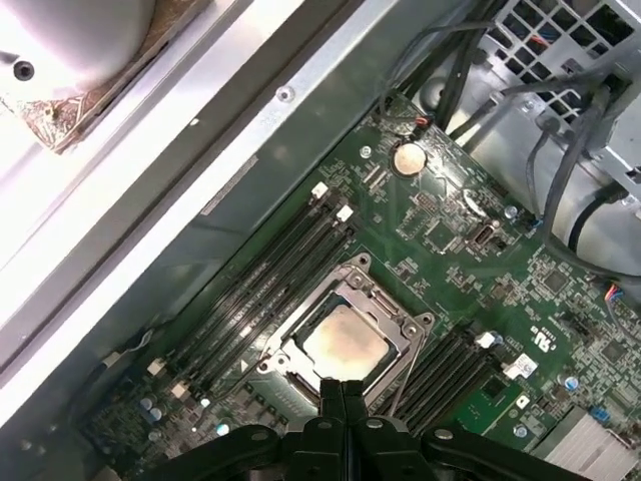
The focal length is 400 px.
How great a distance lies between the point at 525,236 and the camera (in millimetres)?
255

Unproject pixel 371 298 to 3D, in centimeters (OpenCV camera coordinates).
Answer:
(3.3, 3.3, 24.9)

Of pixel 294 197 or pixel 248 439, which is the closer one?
pixel 248 439

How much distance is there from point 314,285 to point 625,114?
18.1 cm

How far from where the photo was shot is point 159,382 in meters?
0.256

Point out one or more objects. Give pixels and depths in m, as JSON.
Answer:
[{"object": "coin battery", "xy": [408, 158], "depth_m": 0.250}, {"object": "case wall", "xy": [230, 149], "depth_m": 0.108}]

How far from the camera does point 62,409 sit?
201 millimetres

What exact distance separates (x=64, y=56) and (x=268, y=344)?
0.734 feet

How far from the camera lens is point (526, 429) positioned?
253mm

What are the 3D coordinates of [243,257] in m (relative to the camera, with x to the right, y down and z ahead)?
(-0.048, 0.008, 0.255)

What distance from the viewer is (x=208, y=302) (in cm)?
25.6

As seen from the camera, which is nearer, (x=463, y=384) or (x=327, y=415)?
(x=327, y=415)

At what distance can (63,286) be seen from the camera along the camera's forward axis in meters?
0.107

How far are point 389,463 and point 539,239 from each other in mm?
213

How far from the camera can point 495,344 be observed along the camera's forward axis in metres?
0.242

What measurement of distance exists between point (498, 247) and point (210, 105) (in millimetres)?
204

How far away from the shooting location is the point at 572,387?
24.6 cm

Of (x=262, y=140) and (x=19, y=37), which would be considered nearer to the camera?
(x=262, y=140)
